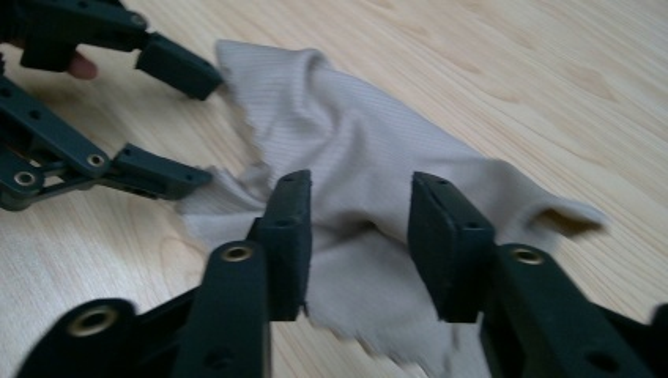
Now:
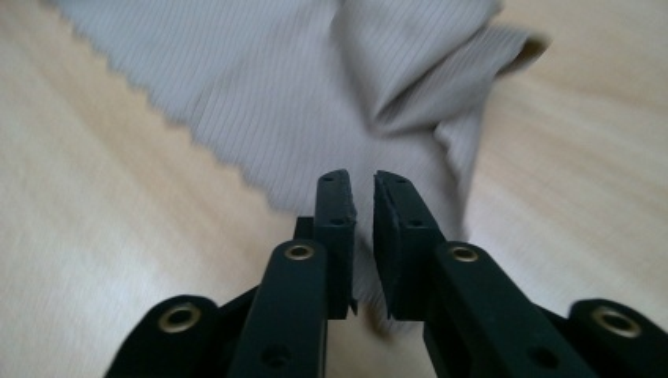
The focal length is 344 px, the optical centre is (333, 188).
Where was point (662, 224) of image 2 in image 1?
out of view
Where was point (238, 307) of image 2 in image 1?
on the gripper
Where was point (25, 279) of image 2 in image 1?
out of view
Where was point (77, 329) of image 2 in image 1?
out of view
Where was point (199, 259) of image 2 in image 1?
out of view
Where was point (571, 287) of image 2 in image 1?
out of view
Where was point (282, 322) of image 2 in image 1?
on the gripper
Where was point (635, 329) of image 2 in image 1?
on the gripper
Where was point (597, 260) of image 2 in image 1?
out of view
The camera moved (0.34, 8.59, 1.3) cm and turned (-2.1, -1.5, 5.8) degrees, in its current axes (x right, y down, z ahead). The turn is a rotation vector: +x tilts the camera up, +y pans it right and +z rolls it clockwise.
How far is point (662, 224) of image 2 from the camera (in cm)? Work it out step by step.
Match in image 1: out of view, so can't triangulate
Depth by eye ≈ 14.5 cm
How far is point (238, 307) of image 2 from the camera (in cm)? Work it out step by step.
Match in image 1: it moves with the camera, so can't triangulate
Depth by eye ≈ 6.5 cm
